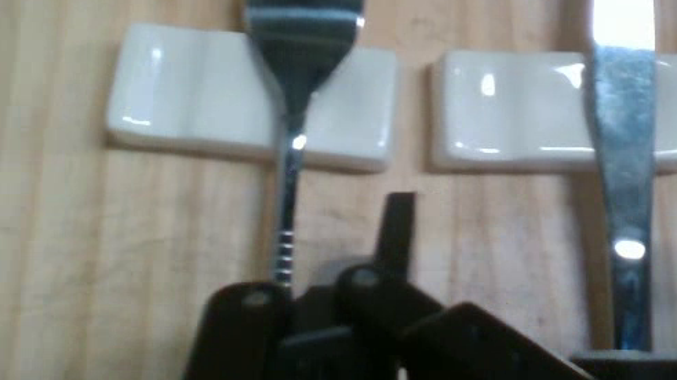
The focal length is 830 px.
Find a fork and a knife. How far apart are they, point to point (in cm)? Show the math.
Fork: pixel (304, 21), depth ~ 22.3 cm
Knife: pixel (619, 91), depth ~ 23.6 cm
Gap across the image ~ 8.9 cm
Depth gap = 23.6 - 22.3 = 1.3 cm
Distance = sqrt(gap across the image**2 + depth gap**2) = sqrt(8.9**2 + 1.3**2) = 9.0 cm
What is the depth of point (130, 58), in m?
0.223
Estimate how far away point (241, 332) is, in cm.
11.3
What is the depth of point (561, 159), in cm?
23.4
